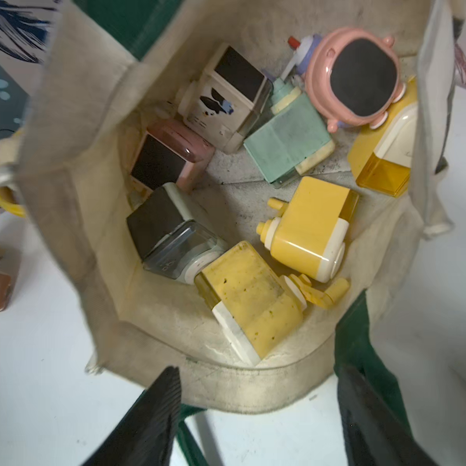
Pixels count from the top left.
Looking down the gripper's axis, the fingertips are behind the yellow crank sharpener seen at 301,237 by 15.3 cm.
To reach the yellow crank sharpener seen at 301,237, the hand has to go right.
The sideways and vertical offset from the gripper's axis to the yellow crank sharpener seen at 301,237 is 3.8 cm to the right and 2.6 cm down.
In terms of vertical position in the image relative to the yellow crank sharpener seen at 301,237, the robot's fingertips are further down.
